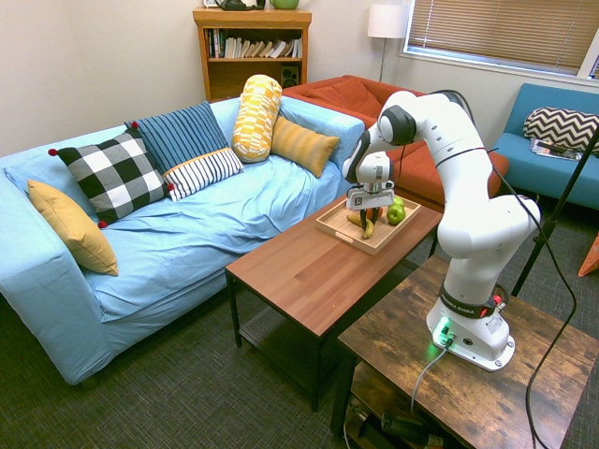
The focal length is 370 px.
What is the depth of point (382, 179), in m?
1.315
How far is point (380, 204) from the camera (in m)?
1.481
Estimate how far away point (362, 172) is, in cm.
128.7
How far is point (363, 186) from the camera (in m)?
1.431
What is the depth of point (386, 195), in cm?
147.5
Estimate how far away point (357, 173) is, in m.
1.284
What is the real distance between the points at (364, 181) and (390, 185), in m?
0.185
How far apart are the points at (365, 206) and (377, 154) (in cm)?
22.3
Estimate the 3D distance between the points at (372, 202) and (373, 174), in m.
0.193
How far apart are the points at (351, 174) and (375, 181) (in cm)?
9.7
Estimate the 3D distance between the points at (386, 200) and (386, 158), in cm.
22.7
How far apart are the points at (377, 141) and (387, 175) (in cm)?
20.1
